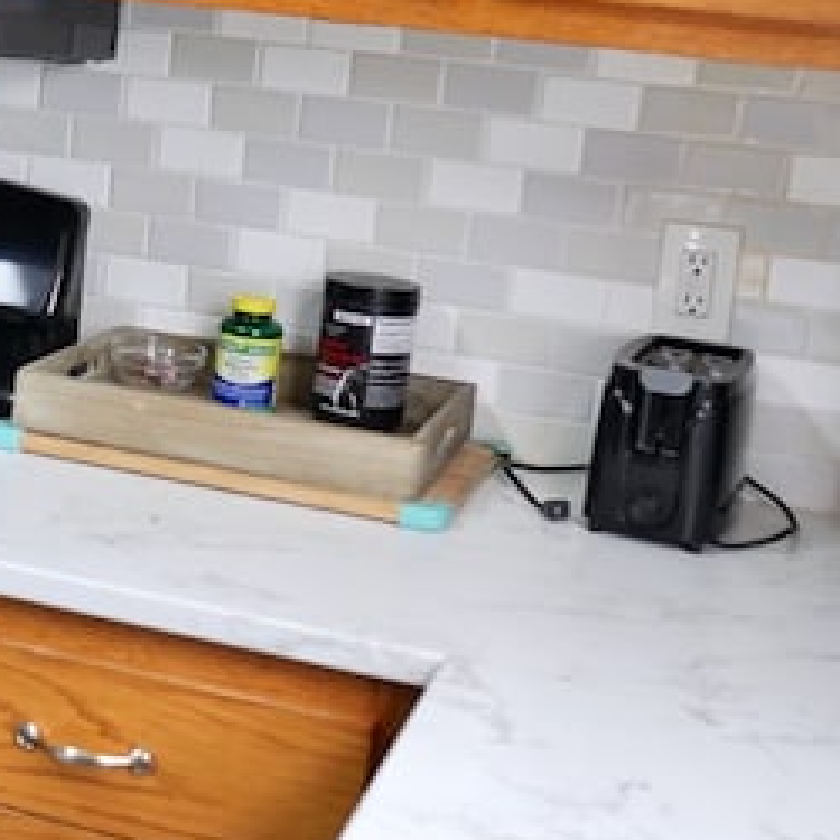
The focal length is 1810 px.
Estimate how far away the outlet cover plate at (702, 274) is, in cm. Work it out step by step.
Edges: (702, 223), (690, 337)
True span ~ 11.6 cm
Span in the image = sqrt((702 - 690)**2 + (337 - 223)**2) = 115 px
Distance = focal length * true span / span in the image = 1810 * 11.6 / 115 = 182.6 cm
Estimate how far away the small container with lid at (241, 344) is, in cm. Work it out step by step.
Edges: (256, 293), (238, 407)
True span ~ 11.5 cm
Span in the image = sqrt((256 - 238)**2 + (407 - 293)**2) = 115 px
Distance = focal length * true span / span in the image = 1810 * 11.5 / 115 = 181.0 cm
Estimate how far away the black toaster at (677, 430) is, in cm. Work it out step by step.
Edges: (688, 338), (652, 542)
True span ~ 19.2 cm
Span in the image = sqrt((688 - 652)**2 + (542 - 338)**2) = 207 px
Distance = focal length * true span / span in the image = 1810 * 19.2 / 207 = 167.9 cm
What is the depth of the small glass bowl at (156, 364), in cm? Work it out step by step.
Edges: (104, 352), (208, 369)
True span ~ 11.0 cm
Span in the image = sqrt((208 - 104)**2 + (369 - 352)**2) = 105 px
Distance = focal length * true span / span in the image = 1810 * 11.0 / 105 = 189.6 cm
